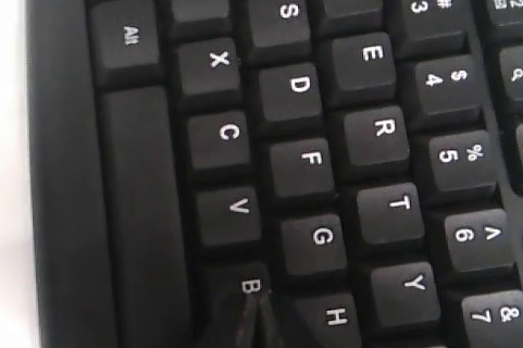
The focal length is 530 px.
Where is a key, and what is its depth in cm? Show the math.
Pixel: (124, 25)
Endpoints: (120, 1), (130, 83)
Size in the image = √((130 − 120)² + (83 − 1)²) = 83 px
True size ≈ 2.1 cm
Distance = focal length × true size ÷ size in the image = 530 × 2.1 ÷ 83 = 13.4 cm
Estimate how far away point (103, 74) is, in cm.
13.4
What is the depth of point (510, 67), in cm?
12.8
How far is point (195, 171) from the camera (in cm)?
12.8
